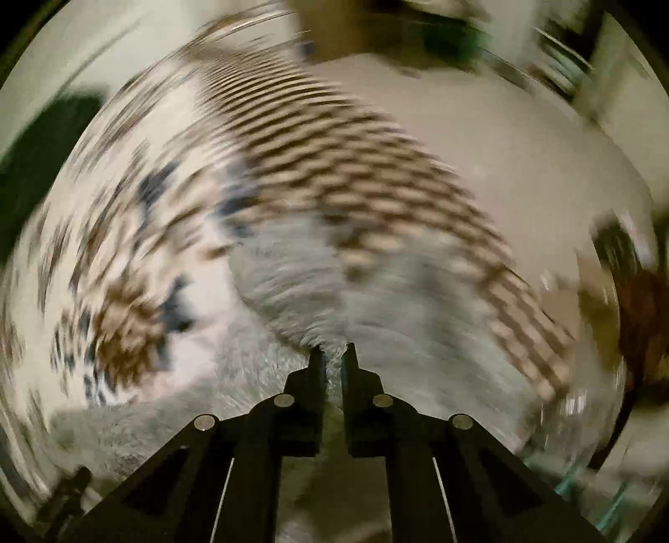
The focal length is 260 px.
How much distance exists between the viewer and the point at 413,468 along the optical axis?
4.7 centimetres

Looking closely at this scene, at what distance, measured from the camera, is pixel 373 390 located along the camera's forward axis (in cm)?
7.8

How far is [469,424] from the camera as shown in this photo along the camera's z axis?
6.0 cm

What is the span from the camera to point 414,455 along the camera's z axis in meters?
0.05

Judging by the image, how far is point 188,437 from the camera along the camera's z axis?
0.05m

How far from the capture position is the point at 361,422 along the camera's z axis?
0.217 feet

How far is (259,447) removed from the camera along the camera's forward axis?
0.171ft
